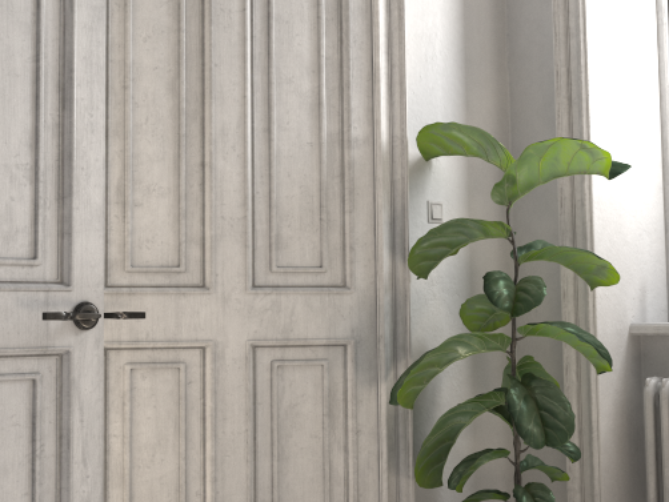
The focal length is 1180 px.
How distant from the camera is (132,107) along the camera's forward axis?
12.5 ft

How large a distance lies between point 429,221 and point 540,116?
24.9 inches

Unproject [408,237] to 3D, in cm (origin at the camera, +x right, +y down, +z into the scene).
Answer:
(25, -5, 409)

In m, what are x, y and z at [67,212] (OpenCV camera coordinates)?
(-0.75, -0.11, 3.27)

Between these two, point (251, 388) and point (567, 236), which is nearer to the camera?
point (251, 388)

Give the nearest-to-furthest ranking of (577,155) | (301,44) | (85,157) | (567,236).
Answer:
(85,157) < (577,155) < (301,44) < (567,236)

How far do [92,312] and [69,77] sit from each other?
67 cm

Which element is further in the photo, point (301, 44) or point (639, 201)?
point (639, 201)

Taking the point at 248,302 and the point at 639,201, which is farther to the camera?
the point at 639,201

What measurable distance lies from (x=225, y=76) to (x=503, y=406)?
1.44 m

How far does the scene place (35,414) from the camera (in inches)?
125

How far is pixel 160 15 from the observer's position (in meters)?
3.87

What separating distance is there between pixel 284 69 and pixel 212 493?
1428mm

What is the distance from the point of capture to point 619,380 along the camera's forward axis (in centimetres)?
433

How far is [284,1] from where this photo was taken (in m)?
4.02

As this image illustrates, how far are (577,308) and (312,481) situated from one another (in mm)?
1154

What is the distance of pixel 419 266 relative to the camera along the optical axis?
4.01 meters

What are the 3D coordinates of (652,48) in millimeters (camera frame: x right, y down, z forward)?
(1223, -783, 4604)

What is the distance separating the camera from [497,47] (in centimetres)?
455

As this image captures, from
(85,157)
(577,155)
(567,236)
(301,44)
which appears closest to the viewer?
(85,157)

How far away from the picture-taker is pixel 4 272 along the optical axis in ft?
10.3

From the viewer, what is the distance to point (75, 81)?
3.29 metres

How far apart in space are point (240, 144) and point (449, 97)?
0.87 metres
